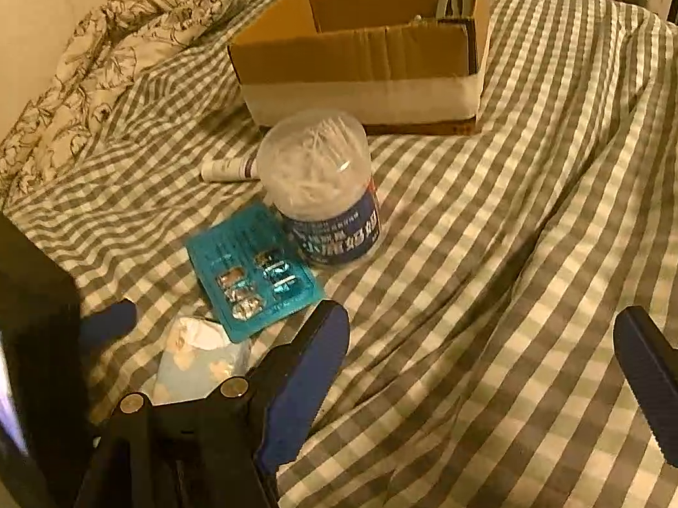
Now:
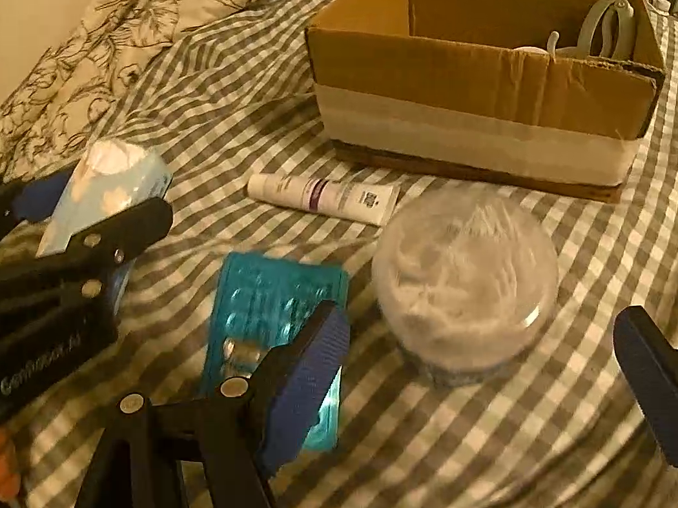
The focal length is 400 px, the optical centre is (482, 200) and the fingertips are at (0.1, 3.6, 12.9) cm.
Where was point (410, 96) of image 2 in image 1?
[303, 79]
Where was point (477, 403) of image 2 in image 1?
[354, 276]
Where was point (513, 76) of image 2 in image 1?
[363, 47]
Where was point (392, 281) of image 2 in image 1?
[277, 180]
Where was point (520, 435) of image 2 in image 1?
[388, 296]
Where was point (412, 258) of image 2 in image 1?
[285, 161]
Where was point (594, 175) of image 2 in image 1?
[446, 111]
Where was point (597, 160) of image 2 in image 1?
[444, 98]
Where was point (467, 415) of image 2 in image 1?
[346, 285]
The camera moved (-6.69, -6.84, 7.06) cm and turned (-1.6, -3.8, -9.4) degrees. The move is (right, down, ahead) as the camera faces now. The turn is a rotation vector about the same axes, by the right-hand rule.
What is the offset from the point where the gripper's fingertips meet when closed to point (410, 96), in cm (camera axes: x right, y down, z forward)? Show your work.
Match in image 1: (303, 79)
Lens distortion: too large to triangulate
Depth ~ 23.1 cm
Right of the camera ~ -4.3 cm
Down from the camera ~ -6.3 cm
From the fingertips = (right, down, depth) - fingertips = (-4.3, -6.3, 23.1) - (0.1, 3.6, 12.9) = (-4.4, -9.9, 10.2) cm
Would closing now pinch that exact spot? no
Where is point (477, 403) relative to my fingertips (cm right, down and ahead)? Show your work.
Match in image 1: (354, 276)
Lens distortion: too large to triangulate
Depth ~ 17.3 cm
Right of the camera ~ -0.2 cm
Down from the camera ~ 9.7 cm
From the fingertips = (right, down, depth) - fingertips = (-0.2, 9.7, 17.3) - (0.1, 3.6, 12.9) = (-0.3, 6.1, 4.4) cm
Would closing now pinch that exact spot? no
